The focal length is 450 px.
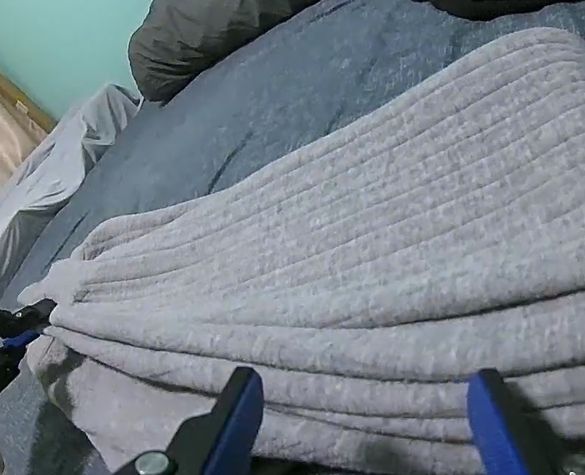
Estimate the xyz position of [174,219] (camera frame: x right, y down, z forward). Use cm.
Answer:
(-9.8, -1.5, 36.0)

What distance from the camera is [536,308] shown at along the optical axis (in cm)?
12.1

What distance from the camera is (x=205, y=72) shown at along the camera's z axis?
3.409 ft

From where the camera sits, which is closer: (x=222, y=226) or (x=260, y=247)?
(x=260, y=247)

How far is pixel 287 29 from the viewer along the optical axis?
2.659 feet

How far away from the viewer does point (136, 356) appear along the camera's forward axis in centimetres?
24.3

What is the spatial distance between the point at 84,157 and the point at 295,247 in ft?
3.938

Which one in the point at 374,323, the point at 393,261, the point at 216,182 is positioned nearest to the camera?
the point at 374,323

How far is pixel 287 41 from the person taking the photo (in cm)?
73.9

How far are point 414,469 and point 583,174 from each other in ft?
0.406

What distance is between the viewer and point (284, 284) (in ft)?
0.748

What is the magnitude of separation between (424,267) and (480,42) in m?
0.263

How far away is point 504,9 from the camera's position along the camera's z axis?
0.339 m

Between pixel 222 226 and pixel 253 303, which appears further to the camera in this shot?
pixel 222 226

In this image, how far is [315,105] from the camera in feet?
1.454

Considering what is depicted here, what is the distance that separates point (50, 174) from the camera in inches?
49.50

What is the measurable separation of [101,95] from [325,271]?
1.420 metres

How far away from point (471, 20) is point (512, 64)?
23.4 centimetres

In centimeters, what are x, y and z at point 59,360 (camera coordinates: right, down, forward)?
(-21.6, 10.6, 35.8)

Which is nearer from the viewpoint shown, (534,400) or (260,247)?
(534,400)

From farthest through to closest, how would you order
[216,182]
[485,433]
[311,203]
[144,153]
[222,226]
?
[144,153]
[216,182]
[222,226]
[311,203]
[485,433]

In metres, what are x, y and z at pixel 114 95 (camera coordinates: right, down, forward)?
(-0.616, -0.479, 1.391)

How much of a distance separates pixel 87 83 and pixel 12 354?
1.607m
